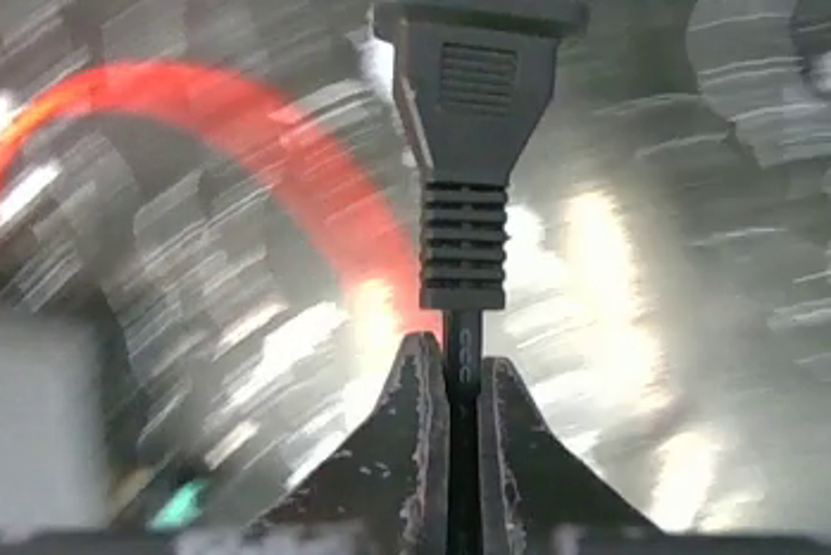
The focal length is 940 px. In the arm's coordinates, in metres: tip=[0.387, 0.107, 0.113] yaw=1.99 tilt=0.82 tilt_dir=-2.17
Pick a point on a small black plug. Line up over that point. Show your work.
Small black plug: pixel (477, 51)
Spot straight below the gripper: (661, 259)
Error right in the picture: about 0.011 m, ignoring height (the point only appears left of the landing spot because of the viewpoint)
Error up in the picture: about 0.050 m
Picture right, in the arm's axes = (cos(yaw), sin(yaw)) = (cos(1.99), sin(1.99)) = (-0.407, 0.913)
Picture up, in the arm's axes = (-sin(yaw), cos(yaw)) = (-0.913, -0.407)
Move = error right * picture right + error up * picture up = 0.011 * (-0.407, 0.913) + 0.050 * (-0.913, -0.407) = (-0.050, -0.010) m
Target = tip + move = (0.387, 0.107) + (-0.050, -0.010) = (0.337, 0.097) m
Length of the move = sqrt((-0.050)^2 + (-0.010)^2) = 0.051 m
Lined up before the move (within 0.02 m)? 0.051 >= 0.02, so no
